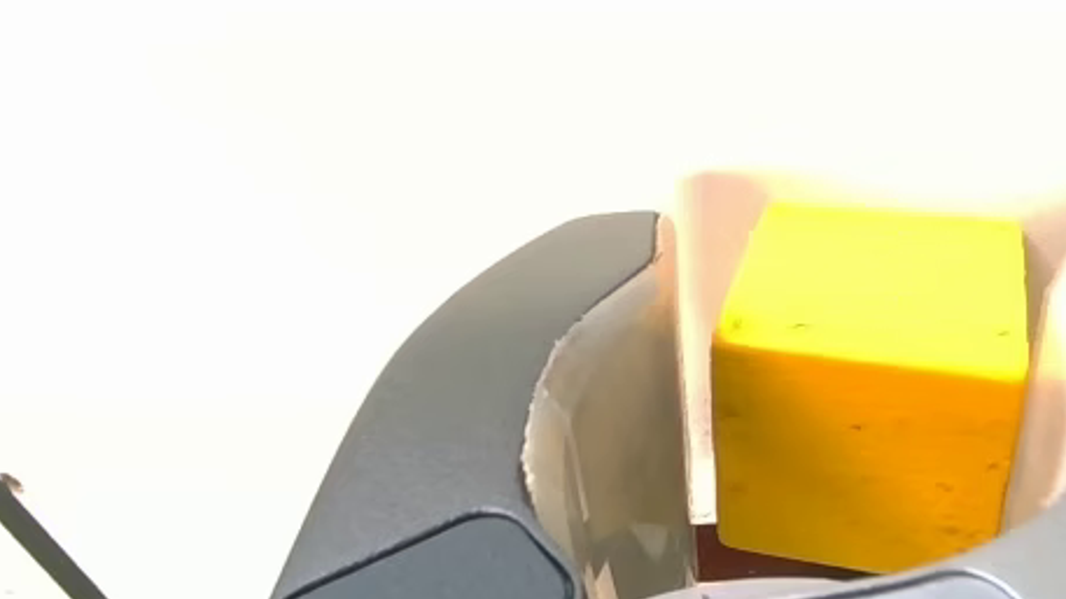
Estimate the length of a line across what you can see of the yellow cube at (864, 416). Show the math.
Physical size ≈ 5.4 cm
Edge pixels: (851, 566), (883, 211)
Size in the image = √((883 - 851)² + (566 - 211)²) = 356 px
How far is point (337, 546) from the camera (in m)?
0.07
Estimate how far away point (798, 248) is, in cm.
13.5
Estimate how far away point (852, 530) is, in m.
0.12
